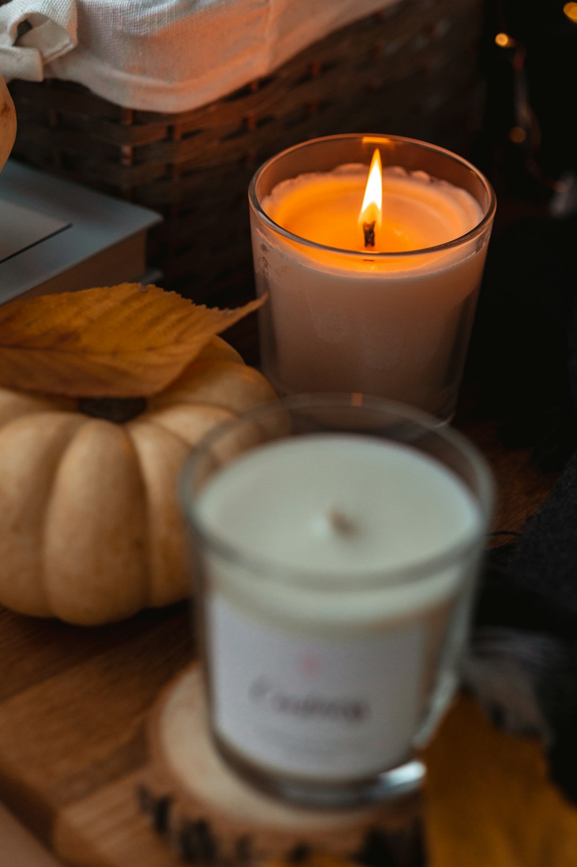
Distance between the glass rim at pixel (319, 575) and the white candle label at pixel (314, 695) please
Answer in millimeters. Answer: 42 mm
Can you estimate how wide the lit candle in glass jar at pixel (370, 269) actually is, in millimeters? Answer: 81 mm
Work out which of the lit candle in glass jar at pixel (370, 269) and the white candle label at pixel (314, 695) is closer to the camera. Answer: the white candle label
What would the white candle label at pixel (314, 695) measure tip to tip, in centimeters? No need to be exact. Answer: 5 cm
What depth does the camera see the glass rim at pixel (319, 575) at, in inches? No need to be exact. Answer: 14 in
